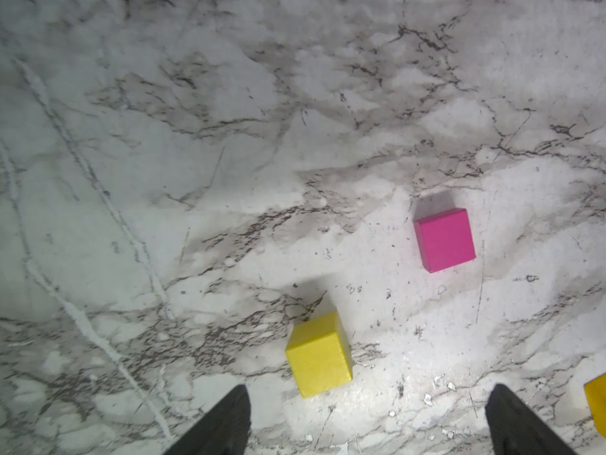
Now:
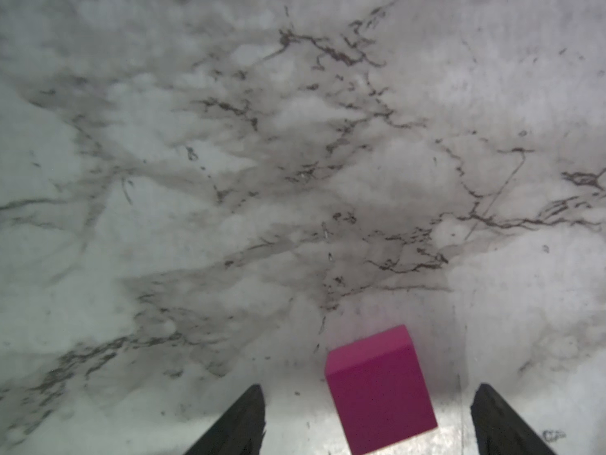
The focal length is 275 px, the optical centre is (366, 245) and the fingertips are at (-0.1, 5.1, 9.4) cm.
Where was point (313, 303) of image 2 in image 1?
[406, 193]
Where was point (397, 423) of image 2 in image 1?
[454, 257]
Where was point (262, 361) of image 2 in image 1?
[375, 225]
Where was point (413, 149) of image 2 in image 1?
[469, 104]
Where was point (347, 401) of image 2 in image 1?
[428, 241]
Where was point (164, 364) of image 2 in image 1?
[319, 224]
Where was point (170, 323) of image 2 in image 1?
[323, 199]
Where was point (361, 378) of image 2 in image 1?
[437, 229]
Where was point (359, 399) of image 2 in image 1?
[436, 240]
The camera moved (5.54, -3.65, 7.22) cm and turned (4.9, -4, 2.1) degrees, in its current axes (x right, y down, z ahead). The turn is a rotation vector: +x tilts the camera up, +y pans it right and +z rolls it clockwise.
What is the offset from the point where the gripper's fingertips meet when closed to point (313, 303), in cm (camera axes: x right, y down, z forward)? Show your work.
Match in image 1: (406, 193)
Lens distortion: small
With the camera's turn undone = (406, 193) rotated by (-4.9, 4, -2.1) degrees = (424, 215)
Parallax in x = 424 - 313 = 111 px
Pixels from centre = 424 - 366 = 58 px
Depth = (focal length * move right - pixels from centre * move ahead) / parallax = (275 * 5.54 - 58 * 7.22) / 111 = (1523.5 - 418.76) / 111 = 1104.74 / 111 = 10.0 cm
Right of the camera = (x - centre x) * depth / focal length = (313 - 366) * 10.0 / 275 = -1.9 cm
Down from the camera = (y - centre y) * depth / focal length = (303 - 245) * 10.0 / 275 = 2.1 cm
Offset = (right, down, depth) - fingertips = (-1.9, 2.1, 10.0) - (-0.1, 5.1, 9.4) = (-1.8, -3.0, 0.6) cm
Between the fingers? no
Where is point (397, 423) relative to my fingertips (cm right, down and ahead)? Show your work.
Match in image 1: (454, 257)
Lens distortion: small, but non-square pixels can throw off triangulation
Depth: about 8.9 cm
Right of the camera: about 1.0 cm
Down from the camera: about 5.4 cm
Offset = (right, down, depth) - fingertips = (1.0, 5.4, 8.9) - (-0.1, 5.1, 9.4) = (1.1, 0.3, -0.5) cm
Between the fingers? yes
